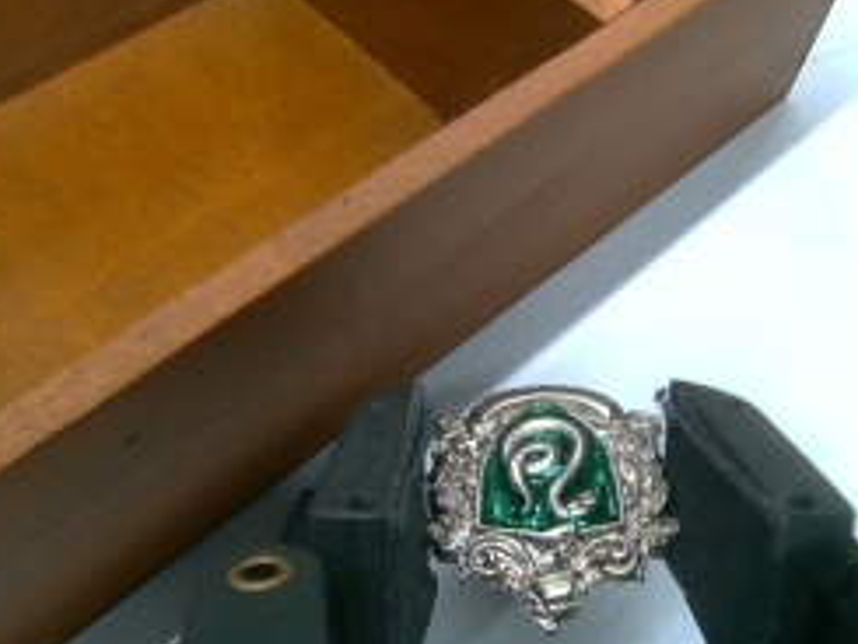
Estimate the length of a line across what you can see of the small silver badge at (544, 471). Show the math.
True span: about 2.9 cm
Opposite edges: (533, 386), (565, 619)
Span in pixels = sqrt((565 - 533)^2 + (619 - 386)^2) = 235 px
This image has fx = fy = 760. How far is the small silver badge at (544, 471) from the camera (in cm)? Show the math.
Distance = focal length * true span / span in pixels = 760 * 2.9 / 235 = 9.4 cm
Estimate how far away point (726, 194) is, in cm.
16.7
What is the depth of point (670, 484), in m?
0.092
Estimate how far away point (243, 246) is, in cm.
15.5
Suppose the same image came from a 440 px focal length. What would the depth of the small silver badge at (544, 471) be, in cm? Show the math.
Distance = focal length * true span / span in pixels = 440 * 2.9 / 235 = 5.4 cm
